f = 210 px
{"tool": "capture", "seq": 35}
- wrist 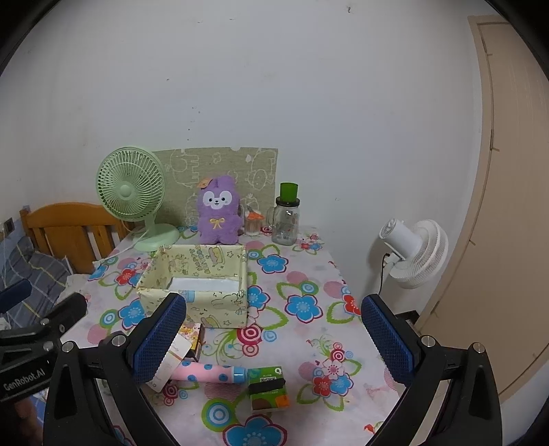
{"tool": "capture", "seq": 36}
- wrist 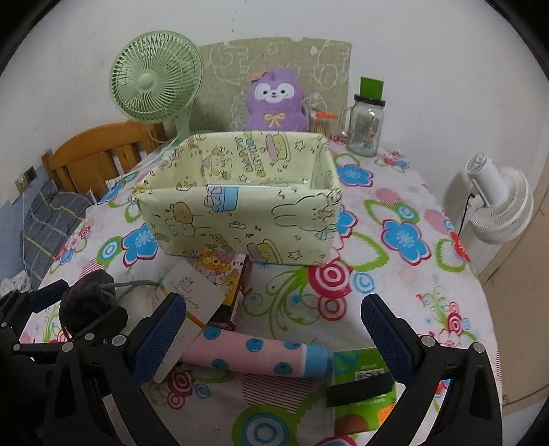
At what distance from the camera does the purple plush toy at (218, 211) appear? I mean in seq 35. 62.6 centimeters.
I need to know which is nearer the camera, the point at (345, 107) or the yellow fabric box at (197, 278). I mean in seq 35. The yellow fabric box at (197, 278).
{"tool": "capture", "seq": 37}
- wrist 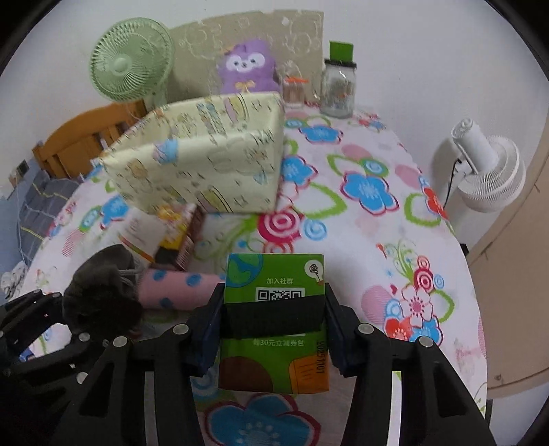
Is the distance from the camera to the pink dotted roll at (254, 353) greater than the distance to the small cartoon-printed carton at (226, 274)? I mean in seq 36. No.
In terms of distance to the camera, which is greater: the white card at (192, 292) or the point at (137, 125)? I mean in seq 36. The point at (137, 125).
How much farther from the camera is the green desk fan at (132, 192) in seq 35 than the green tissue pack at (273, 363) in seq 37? 37.4 centimeters.
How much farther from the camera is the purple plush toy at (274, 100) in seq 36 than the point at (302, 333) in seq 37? 31.5 centimeters.
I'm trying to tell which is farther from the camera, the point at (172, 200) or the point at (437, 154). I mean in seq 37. The point at (437, 154).
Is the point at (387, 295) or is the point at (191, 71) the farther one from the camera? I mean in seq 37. The point at (191, 71).
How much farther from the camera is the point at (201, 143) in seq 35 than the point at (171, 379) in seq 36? 49.1 centimeters.
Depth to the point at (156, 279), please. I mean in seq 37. 16.6 centimeters.
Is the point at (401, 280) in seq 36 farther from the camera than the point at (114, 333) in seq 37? Yes.
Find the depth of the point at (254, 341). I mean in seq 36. 15.2 centimeters.
